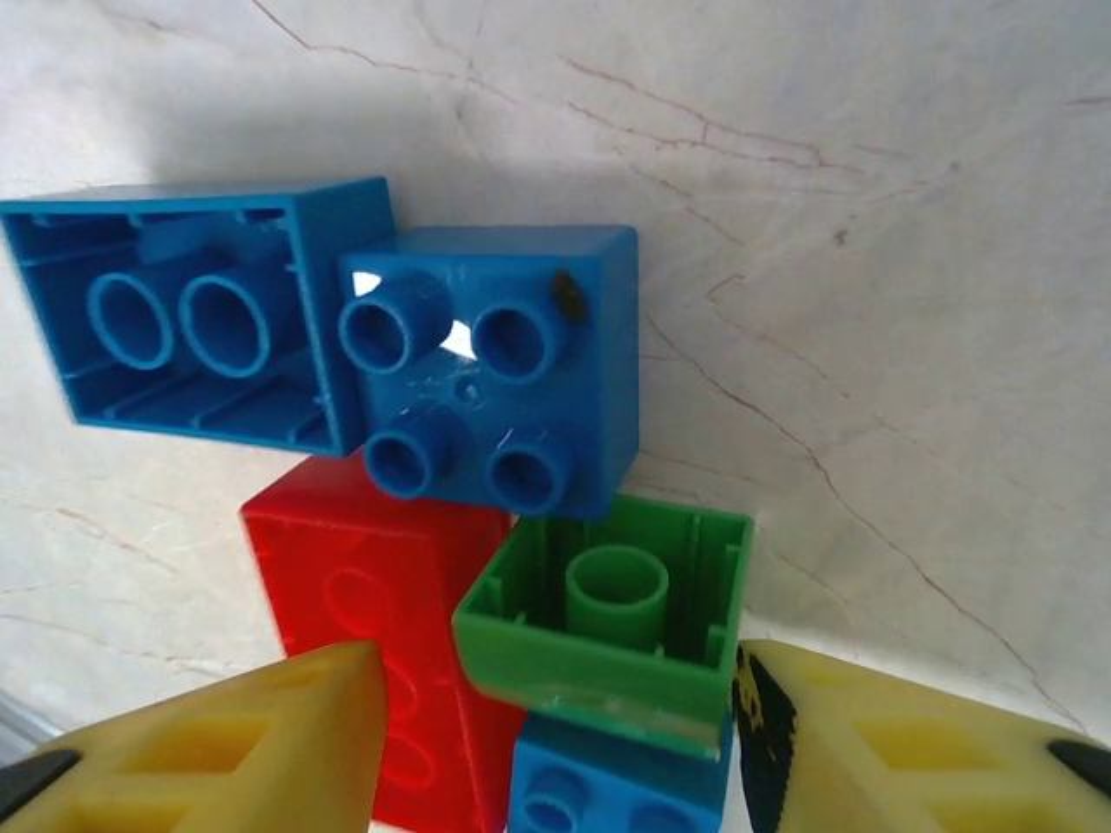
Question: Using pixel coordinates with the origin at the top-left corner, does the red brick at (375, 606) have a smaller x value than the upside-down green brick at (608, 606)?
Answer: yes

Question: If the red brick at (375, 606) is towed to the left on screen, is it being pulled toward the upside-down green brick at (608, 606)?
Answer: no

